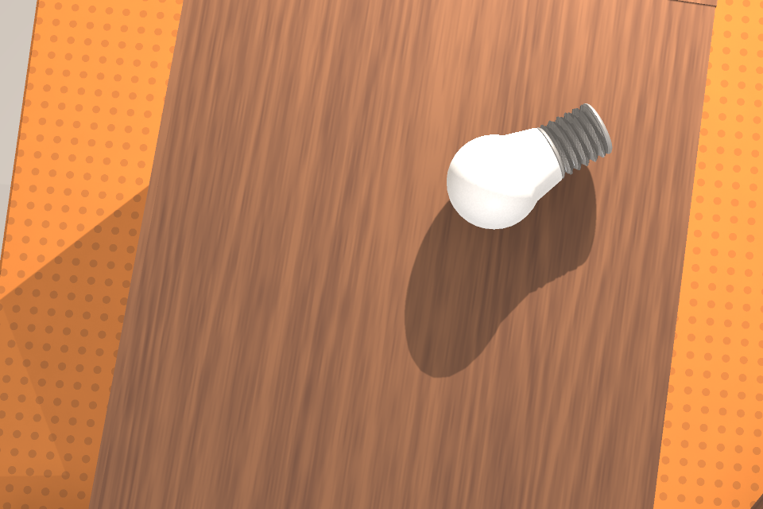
how far is the spot at [463, 451] from the bulb at [522, 167] in real life
Measure in mm.
Close to 127 millimeters.
Estimate the distance from the camera to the spot at [489, 157]. Measure in mm.
761 millimeters from the camera.
The bulb at [522, 167] — depth, in mm?
762 millimeters.
What distance is the spot at [758, 499] from the camera at, in mm?
About 1075 millimeters.
What is the true 3D distance from the spot at [758, 499] to the spot at [122, 478], in mm?
About 459 millimeters, straight-line.
Tell me how far into the scene the spot at [463, 451] sits, measured from the camera. Measure in mm.
Somewhere near 776 millimeters.
Need depth of the spot at [452, 493] from the camera. Measure in mm.
773 millimeters from the camera.
